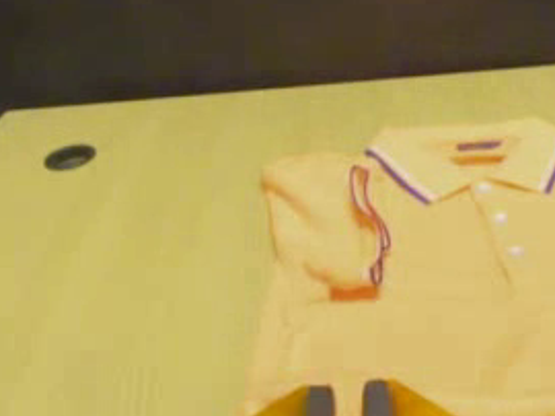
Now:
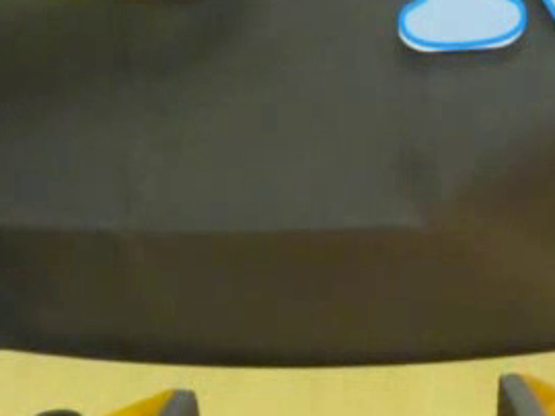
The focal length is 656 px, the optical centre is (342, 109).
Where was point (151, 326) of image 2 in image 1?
[144, 63]
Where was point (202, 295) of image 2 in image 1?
[194, 26]
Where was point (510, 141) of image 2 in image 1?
out of view
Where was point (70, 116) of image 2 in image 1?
out of view
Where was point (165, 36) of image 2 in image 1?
out of view
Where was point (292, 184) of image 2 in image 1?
out of view
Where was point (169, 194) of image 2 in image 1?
out of view
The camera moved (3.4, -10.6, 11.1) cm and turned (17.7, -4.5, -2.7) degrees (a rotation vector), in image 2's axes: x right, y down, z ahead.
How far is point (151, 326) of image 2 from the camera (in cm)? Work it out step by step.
Match in image 1: (144, 63)
Lens distortion: too large to triangulate
Depth by eye ≈ 68.5 cm
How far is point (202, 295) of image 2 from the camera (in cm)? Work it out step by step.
Match in image 1: (194, 26)
Lens distortion: too large to triangulate
Depth by eye ≈ 67.5 cm
